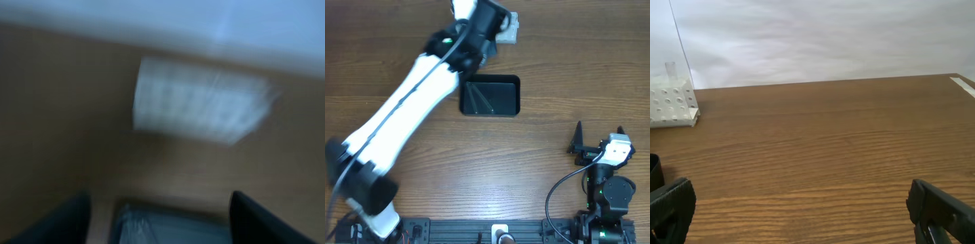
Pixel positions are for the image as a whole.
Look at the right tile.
Question: Need to know if the spot at pixel (930, 67) is further from the camera than the spot at pixel (699, 49).
[A] No
[B] Yes
Answer: B

Question: The spot at pixel (882, 82) is how far from the camera?
[A] 0.636 meters
[B] 1.281 meters
Answer: A

Question: How far into the scene is the spot at pixel (824, 219), counting from the camera?
[A] 0.465 meters
[B] 0.271 meters
[C] 0.797 meters
Answer: B

Question: In this picture, how far from the camera is the spot at pixel (911, 132)?
[A] 1.721 meters
[B] 0.431 meters
[C] 0.216 meters
[D] 0.861 meters
Answer: B

Question: i need the depth for the spot at pixel (843, 38)
[A] 0.380 meters
[B] 0.585 meters
[C] 0.899 meters
Answer: B

Question: Work out how far the spot at pixel (946, 34) is from the camera's viewpoint.
[A] 0.621 meters
[B] 0.943 meters
Answer: A

